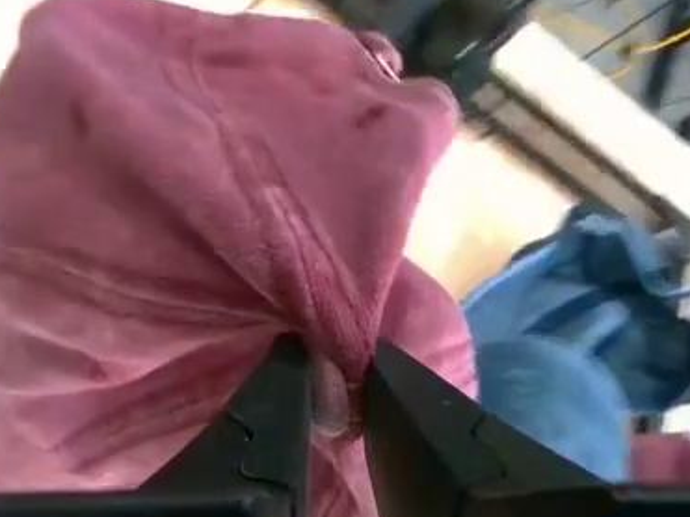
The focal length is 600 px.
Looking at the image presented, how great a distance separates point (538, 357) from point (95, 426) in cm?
31.2

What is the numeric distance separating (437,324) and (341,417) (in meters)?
0.036

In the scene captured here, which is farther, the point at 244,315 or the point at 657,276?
the point at 657,276

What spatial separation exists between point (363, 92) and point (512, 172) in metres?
0.573

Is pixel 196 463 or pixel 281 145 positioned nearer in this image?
pixel 196 463

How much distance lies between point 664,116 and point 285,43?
248.2cm

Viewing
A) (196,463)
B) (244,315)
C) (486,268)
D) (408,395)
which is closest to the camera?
(196,463)

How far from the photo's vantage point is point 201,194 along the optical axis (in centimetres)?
9.8

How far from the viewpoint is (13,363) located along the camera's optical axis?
104 mm

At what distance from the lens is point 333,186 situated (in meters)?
0.105

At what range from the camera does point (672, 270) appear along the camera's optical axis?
698 millimetres

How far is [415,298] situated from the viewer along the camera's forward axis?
12.1 cm

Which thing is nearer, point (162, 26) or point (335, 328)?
point (335, 328)

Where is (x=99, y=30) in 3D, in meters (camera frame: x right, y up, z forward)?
(-0.048, 0.044, 0.112)

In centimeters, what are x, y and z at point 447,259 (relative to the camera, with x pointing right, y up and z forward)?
(9.5, -0.1, 58.2)

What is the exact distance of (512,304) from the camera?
0.570 metres

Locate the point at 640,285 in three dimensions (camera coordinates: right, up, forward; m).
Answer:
(0.280, -0.026, 0.604)

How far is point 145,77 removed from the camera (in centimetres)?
10.9

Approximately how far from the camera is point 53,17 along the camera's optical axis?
0.111 meters

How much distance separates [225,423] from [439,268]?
1.692 ft

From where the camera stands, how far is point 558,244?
58.0 cm

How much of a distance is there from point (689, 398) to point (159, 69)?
0.654 meters

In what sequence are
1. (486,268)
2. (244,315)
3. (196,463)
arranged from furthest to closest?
1. (486,268)
2. (244,315)
3. (196,463)
